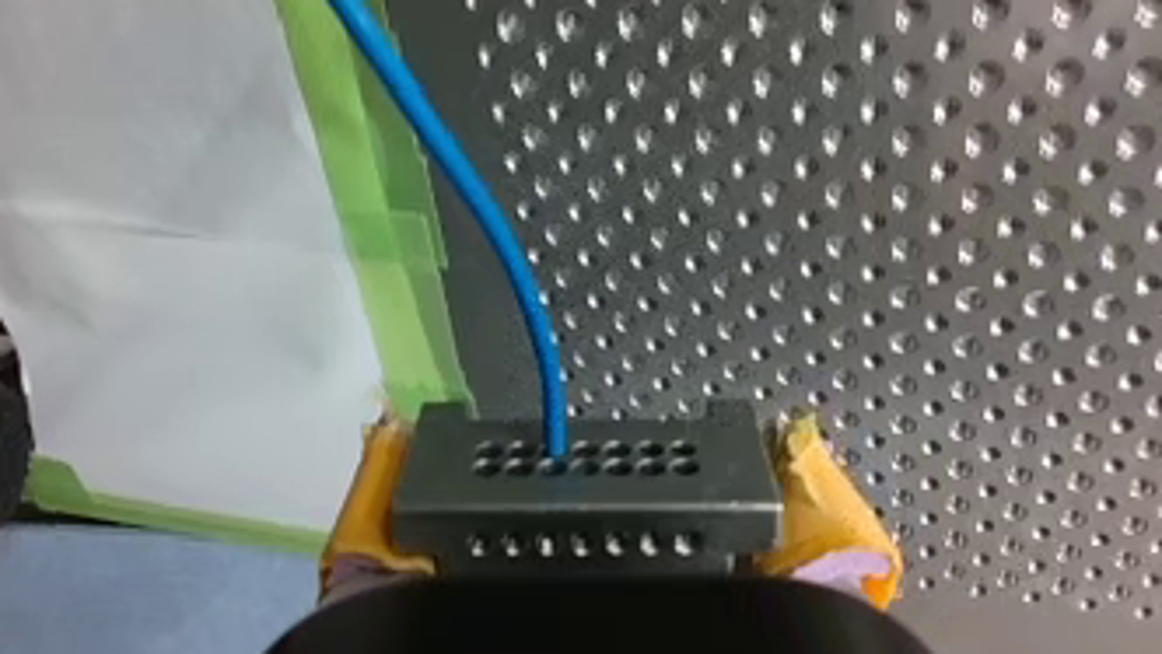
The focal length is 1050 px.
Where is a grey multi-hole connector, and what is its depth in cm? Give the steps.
Location: (659, 494)
Endpoints: (400, 487), (775, 487)
Span in the image = 775 - 400 = 375 px
Actual span ≈ 4.3 cm
Depth = focal length * actual span / span in the image = 1050 * 4.3 / 375 = 12.0 cm
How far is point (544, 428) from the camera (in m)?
0.130
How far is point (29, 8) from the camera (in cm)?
40.6
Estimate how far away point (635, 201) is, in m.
0.360
